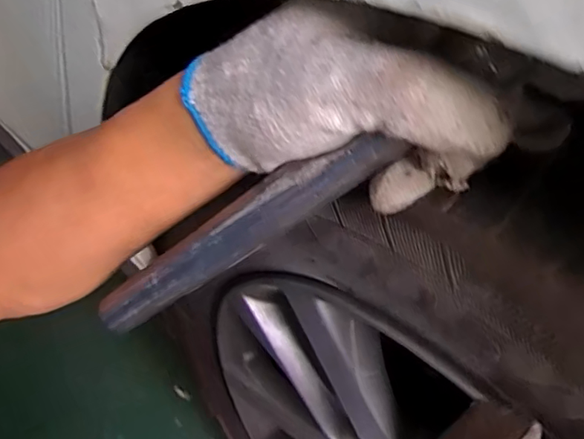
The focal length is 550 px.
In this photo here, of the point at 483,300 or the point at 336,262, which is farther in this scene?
the point at 336,262

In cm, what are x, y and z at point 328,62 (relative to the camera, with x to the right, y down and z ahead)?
(1.2, -5.2, 18.2)

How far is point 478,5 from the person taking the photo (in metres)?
0.138

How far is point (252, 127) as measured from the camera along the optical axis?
206 millimetres

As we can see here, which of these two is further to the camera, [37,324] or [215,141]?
[37,324]

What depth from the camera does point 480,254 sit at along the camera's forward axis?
0.713ft

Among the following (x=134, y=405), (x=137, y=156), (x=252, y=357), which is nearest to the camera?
(x=137, y=156)

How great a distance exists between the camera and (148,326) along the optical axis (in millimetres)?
902

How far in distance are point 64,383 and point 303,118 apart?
0.850 m

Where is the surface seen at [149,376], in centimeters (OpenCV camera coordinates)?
(-23.2, 25.5, 89.0)

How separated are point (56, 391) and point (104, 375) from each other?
0.078 metres

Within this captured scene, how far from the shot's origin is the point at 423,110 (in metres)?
0.172

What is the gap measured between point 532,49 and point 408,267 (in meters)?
0.125

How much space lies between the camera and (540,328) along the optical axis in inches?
7.99

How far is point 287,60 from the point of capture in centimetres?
19.2

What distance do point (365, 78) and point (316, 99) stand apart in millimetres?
18

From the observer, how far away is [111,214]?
292 millimetres

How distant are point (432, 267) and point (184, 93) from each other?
0.420 ft

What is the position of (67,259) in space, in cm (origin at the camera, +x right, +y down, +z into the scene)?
(-12.8, 2.3, 31.2)

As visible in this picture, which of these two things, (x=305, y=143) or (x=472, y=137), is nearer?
(x=472, y=137)

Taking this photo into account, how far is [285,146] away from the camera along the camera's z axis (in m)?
0.205

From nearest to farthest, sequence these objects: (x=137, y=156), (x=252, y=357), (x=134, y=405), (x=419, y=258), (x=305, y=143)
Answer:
(x=305, y=143) < (x=419, y=258) < (x=137, y=156) < (x=252, y=357) < (x=134, y=405)

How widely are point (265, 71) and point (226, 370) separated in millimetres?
413
